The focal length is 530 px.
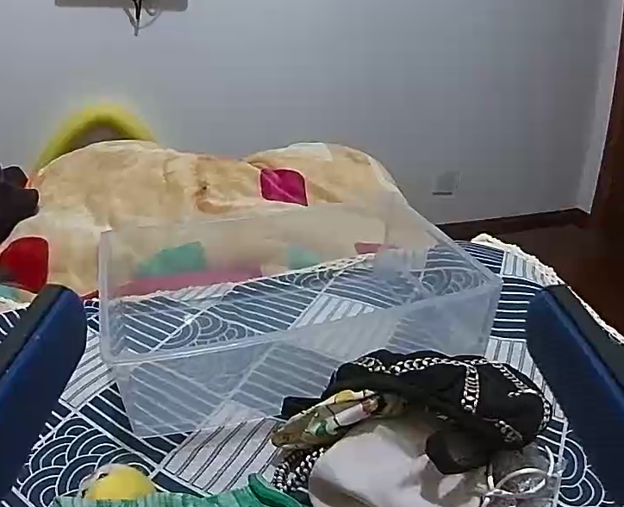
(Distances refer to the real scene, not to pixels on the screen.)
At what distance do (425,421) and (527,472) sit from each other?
65 mm

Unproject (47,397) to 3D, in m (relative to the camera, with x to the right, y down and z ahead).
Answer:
(-0.052, 0.032, 0.096)

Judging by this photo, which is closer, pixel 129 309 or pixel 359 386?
pixel 359 386

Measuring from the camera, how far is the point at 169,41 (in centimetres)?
150.1

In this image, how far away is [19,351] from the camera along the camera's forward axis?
8.9 centimetres

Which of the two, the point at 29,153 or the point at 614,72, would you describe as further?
the point at 614,72

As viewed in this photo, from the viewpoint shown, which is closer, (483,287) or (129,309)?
(483,287)

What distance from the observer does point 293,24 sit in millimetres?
1605

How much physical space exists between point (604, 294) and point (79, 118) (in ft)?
6.493

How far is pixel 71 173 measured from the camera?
863mm

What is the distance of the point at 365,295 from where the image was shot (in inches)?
18.36

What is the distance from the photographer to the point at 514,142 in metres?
2.129

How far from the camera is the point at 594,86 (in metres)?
2.168

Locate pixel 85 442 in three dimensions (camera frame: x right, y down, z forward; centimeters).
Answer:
(-14.2, 12.8, 30.6)

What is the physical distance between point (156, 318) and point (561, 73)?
7.241 feet

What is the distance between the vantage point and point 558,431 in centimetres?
31.9

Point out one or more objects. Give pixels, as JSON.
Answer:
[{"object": "clear bin", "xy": [290, 316]}]

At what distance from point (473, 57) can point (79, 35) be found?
4.699 ft
